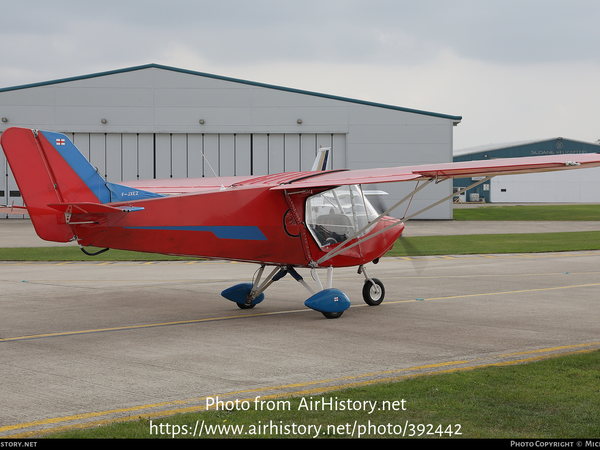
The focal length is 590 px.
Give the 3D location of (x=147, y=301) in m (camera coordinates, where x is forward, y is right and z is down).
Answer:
(11.67, -3.01, 1.51)

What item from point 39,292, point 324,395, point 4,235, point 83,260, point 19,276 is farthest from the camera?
point 4,235

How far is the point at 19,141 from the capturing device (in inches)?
335

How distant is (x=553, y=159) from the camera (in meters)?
7.79

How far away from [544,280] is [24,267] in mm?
14588

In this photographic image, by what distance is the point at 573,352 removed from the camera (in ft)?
23.7

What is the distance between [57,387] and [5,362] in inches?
57.1

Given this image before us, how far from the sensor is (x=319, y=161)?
20010 mm

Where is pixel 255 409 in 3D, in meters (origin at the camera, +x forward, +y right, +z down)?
(5.08, -0.38, 1.59)

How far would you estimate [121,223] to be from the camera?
9.03 metres

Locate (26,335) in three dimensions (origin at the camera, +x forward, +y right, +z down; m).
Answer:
(8.44, -3.91, 1.58)

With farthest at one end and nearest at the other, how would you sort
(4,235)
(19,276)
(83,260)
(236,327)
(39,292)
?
(4,235)
(83,260)
(19,276)
(39,292)
(236,327)

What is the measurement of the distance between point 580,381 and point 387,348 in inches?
97.4

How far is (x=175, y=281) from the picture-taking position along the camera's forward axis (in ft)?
48.4

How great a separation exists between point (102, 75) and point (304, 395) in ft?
128

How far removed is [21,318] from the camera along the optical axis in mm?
9809

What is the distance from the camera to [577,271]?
16.0 m

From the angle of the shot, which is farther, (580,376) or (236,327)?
(236,327)

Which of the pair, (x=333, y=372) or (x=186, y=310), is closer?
(x=333, y=372)

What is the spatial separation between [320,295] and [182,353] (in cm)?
290

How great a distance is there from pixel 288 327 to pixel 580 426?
510 centimetres

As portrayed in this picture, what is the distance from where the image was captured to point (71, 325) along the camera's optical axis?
9.21m
